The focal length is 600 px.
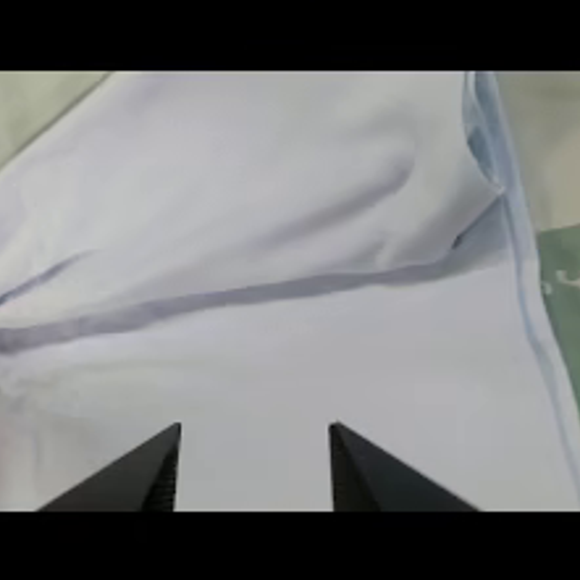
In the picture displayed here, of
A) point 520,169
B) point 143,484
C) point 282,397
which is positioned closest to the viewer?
point 143,484

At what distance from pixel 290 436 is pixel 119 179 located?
20.0 centimetres

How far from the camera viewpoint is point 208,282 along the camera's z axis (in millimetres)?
355

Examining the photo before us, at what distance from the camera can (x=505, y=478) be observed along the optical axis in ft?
0.834

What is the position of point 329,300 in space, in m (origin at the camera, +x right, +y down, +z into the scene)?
(0.019, 0.005, 0.299)

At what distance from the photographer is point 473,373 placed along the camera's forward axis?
25.8cm

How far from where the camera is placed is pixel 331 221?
11.56 inches

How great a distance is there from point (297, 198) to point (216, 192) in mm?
58

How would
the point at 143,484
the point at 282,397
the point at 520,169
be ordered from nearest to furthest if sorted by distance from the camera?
1. the point at 143,484
2. the point at 520,169
3. the point at 282,397

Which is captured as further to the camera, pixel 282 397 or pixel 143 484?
pixel 282 397

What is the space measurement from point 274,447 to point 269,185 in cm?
14.6

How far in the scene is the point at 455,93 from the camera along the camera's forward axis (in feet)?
0.805

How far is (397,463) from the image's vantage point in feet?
0.527

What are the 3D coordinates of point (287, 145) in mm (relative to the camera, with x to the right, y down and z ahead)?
(-2, -71, 302)

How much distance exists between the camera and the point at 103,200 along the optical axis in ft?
1.336

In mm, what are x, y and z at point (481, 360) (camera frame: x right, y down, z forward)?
(79, 30, 255)

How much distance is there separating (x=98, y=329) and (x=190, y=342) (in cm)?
10.4

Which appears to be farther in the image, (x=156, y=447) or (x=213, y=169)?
(x=213, y=169)

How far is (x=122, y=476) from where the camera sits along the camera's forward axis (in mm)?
142

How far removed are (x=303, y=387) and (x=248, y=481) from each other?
82mm

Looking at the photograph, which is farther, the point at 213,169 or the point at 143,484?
the point at 213,169

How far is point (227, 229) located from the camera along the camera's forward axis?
13.33 inches

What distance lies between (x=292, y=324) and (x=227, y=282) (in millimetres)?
52
